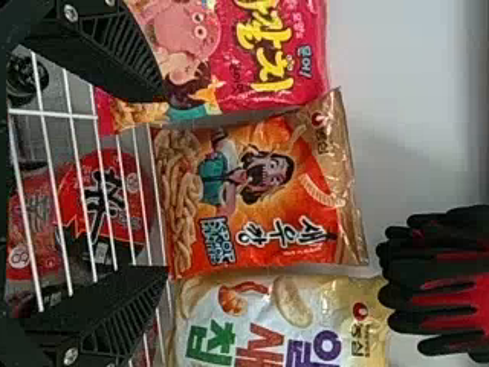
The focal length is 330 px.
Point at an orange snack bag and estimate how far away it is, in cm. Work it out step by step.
Location: (255, 179)
Edge pixels: (162, 207), (352, 176)
Size in the image = sqrt((352 - 162)**2 + (207 - 176)**2) = 193 px
Actual size ~ 20.5 cm
Depth = focal length * actual size / size in the image = 330 * 20.5 / 193 = 35.1 cm
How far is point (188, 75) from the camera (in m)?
0.29
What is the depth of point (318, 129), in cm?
31.4
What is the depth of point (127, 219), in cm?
39.5
